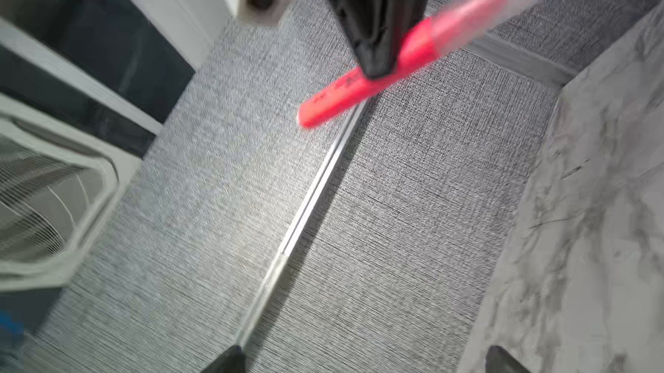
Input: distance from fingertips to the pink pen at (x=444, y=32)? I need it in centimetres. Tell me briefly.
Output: That's about 12.8 centimeters.
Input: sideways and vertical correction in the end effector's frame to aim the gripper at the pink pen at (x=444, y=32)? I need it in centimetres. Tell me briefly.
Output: It's 3.4 centimeters right and 10.6 centimeters up.
